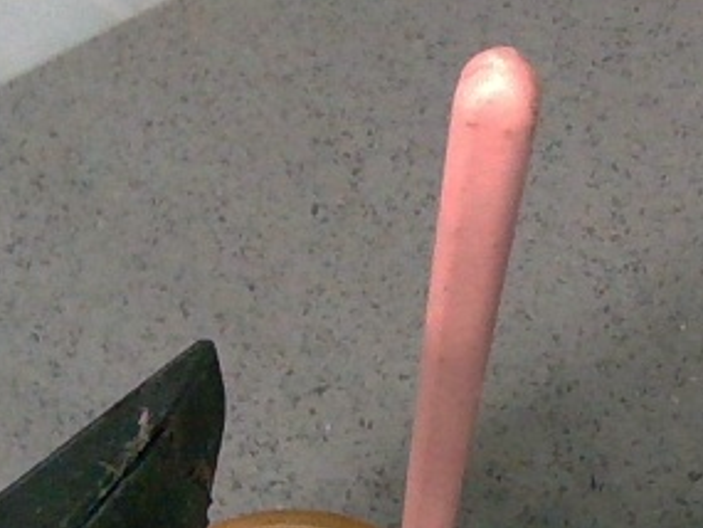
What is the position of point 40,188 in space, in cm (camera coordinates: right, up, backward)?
(-11.8, 3.0, -40.2)

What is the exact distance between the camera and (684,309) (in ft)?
0.930

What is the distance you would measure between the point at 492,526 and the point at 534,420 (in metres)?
0.031

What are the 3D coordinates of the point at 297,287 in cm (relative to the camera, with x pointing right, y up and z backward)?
(-1.7, -0.7, -33.8)

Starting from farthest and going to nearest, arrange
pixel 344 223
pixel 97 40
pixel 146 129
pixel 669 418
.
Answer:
pixel 97 40 > pixel 146 129 > pixel 344 223 > pixel 669 418

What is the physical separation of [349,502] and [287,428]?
0.032m

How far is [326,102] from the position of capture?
1.207 ft

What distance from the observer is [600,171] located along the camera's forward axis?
0.313 m

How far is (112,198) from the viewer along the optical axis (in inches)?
15.23

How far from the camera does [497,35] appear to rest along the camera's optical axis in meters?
0.352

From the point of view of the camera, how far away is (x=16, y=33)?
0.435 meters

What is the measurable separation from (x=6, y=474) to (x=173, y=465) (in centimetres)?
27.9

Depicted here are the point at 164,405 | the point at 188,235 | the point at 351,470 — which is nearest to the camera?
the point at 164,405

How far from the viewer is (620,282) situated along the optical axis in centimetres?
29.5

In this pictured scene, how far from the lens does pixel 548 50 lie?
0.341 meters

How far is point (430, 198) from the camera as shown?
0.333m

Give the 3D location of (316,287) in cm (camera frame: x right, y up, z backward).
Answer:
(-1.0, -0.7, -33.5)

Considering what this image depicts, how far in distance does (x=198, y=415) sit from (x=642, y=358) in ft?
0.685

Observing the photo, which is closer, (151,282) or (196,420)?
(196,420)

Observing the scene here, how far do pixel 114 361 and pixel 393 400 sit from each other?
10.3 cm

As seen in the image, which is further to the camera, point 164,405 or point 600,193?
point 600,193

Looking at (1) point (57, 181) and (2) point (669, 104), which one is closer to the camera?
(2) point (669, 104)

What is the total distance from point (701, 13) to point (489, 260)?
0.268m
